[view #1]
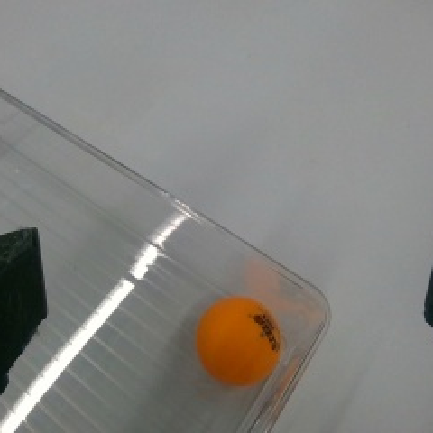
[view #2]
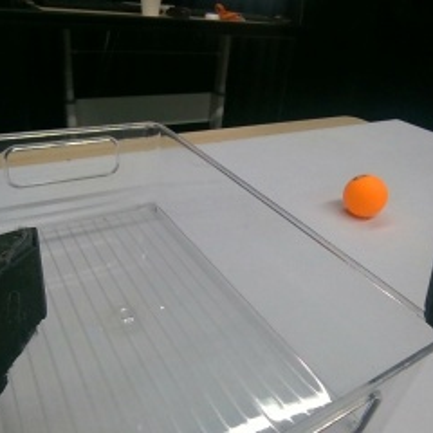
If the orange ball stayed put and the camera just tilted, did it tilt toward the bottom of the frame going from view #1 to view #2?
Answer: Yes
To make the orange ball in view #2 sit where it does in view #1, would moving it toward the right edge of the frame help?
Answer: No
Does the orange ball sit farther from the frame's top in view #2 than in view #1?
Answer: No
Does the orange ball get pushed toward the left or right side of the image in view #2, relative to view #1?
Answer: Right
